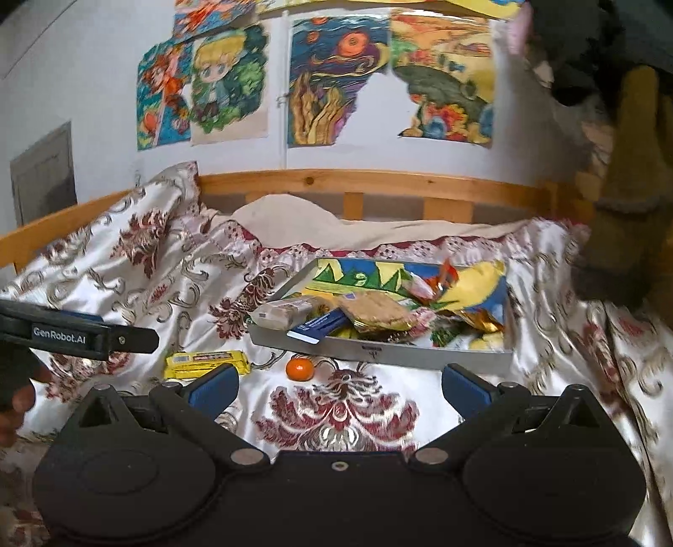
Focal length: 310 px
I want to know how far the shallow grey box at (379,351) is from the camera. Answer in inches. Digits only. 14.2
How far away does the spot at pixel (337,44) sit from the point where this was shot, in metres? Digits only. 0.620
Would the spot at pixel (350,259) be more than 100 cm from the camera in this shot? no
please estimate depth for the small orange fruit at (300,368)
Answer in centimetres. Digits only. 36.4
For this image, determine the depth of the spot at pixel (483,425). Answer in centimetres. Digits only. 6.6
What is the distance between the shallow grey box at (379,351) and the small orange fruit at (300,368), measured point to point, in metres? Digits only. 0.096
